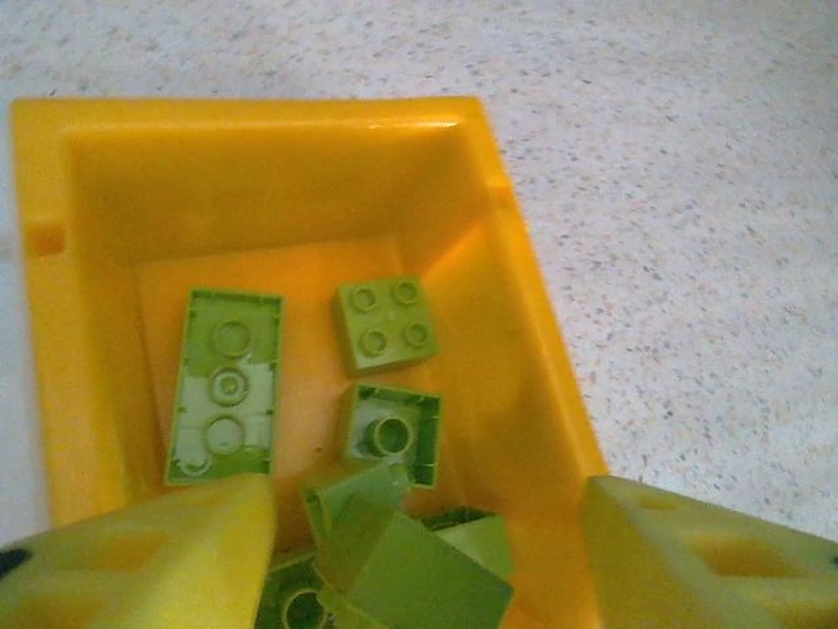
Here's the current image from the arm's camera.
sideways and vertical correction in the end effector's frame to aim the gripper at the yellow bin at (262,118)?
Left: 0.042m and up: 0.059m
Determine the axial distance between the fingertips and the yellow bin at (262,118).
0.067m
